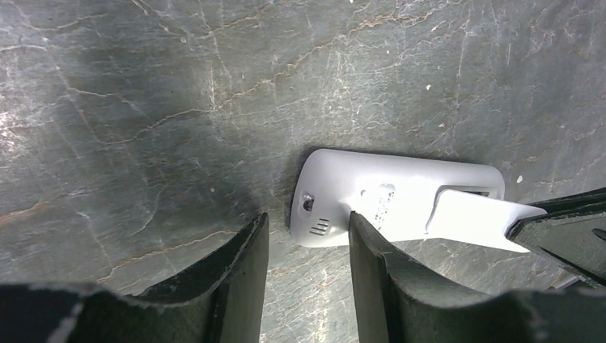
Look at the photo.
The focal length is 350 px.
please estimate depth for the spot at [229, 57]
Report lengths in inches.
4.8
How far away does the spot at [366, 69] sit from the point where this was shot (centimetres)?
15.2
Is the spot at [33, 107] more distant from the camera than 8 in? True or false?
false
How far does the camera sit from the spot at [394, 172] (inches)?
6.4
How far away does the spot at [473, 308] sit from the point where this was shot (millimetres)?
40
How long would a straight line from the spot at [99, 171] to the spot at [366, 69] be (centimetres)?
11.1
